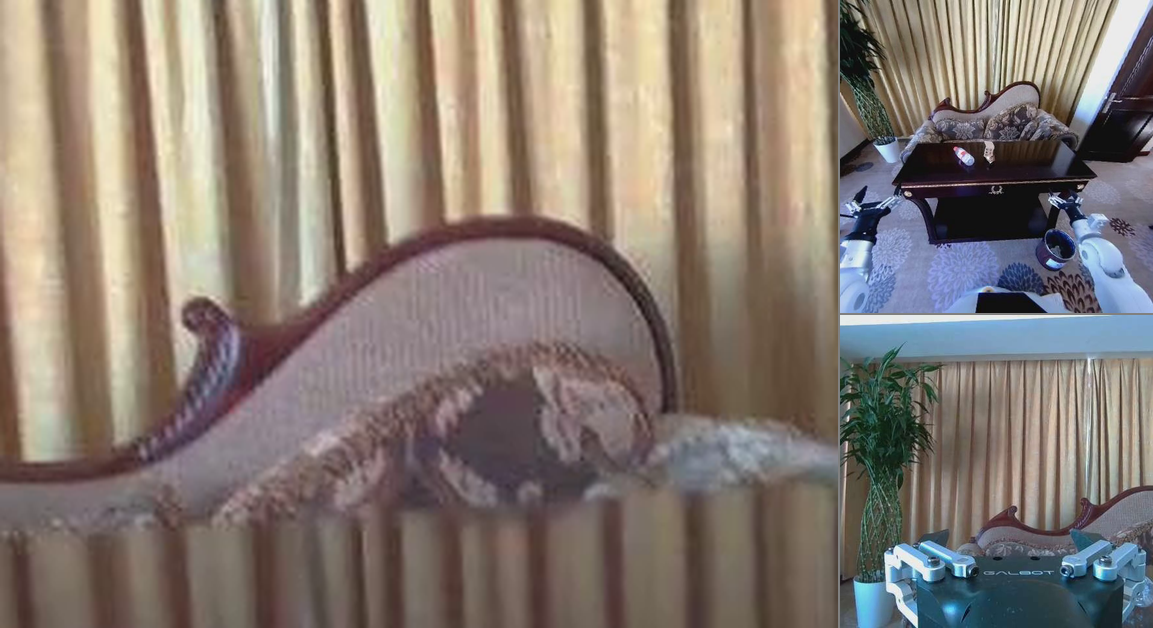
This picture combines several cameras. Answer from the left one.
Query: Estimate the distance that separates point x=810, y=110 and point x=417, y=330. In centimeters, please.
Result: 121 centimeters
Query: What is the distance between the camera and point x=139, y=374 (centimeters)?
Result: 247 centimeters
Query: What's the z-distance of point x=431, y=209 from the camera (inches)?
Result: 101 inches
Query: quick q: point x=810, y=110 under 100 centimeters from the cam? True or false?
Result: false
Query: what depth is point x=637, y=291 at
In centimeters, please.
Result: 202 centimeters
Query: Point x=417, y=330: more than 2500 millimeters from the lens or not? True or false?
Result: false
